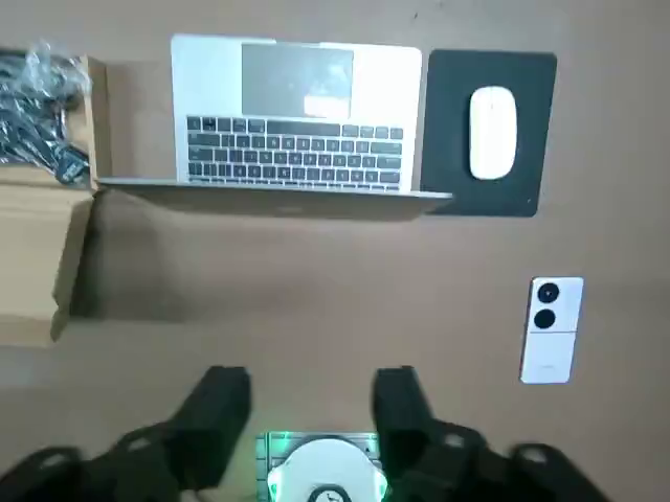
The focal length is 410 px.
The depth of the surface at (408, 286) is 57 cm.
The white mouse near (492, 130) lies at a distance from the laptop near (295, 116) of about 25 cm.
The white mouse near (492, 130) lies at roughly 50 cm from the camera.
Judging by eye, the laptop near (295, 116) is 51 cm from the camera.
Between the surface at (615, 369) and the surface at (408, 286), the distance is 35 cm.
The surface at (579, 111) has a depth from the camera of 52 cm.
Of the two, the surface at (613, 16) and the surface at (649, 312), the one nearest the camera is the surface at (613, 16).
